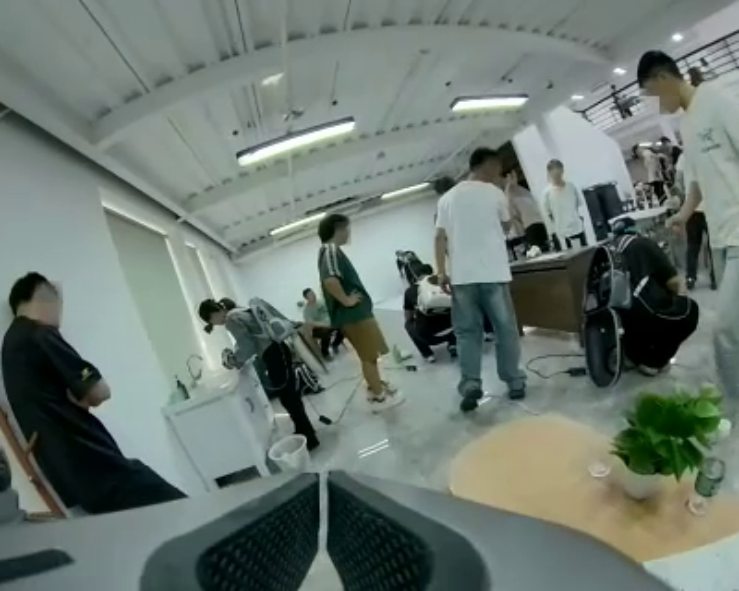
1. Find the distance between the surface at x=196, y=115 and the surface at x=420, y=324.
roughly 3.026 m
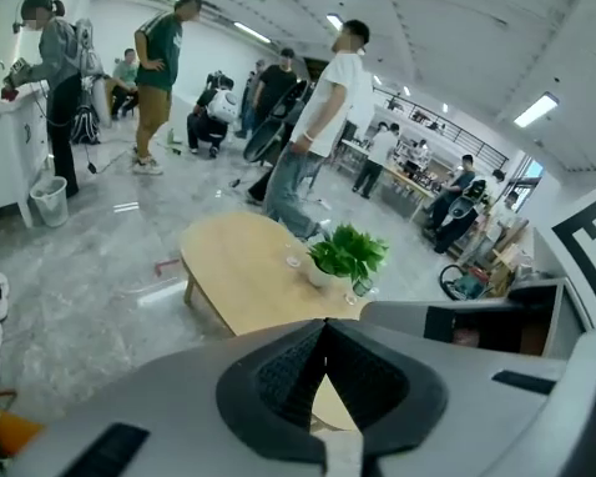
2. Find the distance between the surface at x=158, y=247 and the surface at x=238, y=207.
roughly 0.807 m
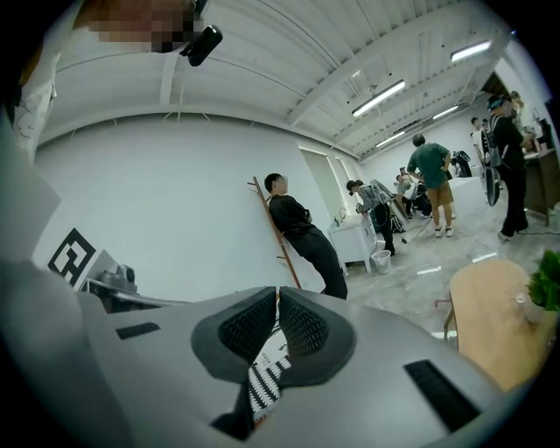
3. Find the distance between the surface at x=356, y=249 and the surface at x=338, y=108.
roughly 2.814 m
